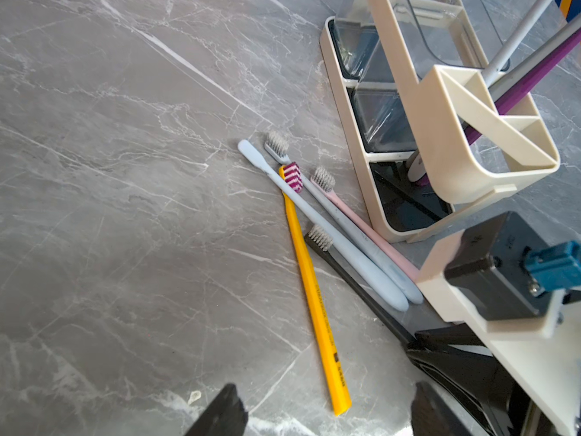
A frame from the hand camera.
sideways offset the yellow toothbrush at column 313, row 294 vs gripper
1.2 centimetres to the left
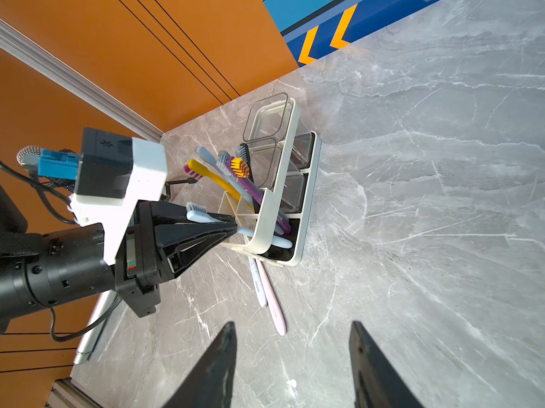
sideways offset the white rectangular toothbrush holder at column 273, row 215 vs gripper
2.6 centimetres to the left
